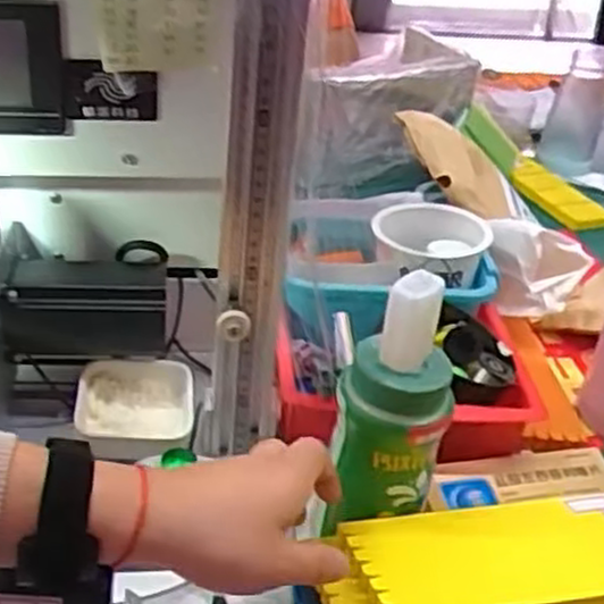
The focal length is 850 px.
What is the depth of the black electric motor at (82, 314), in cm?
61.1
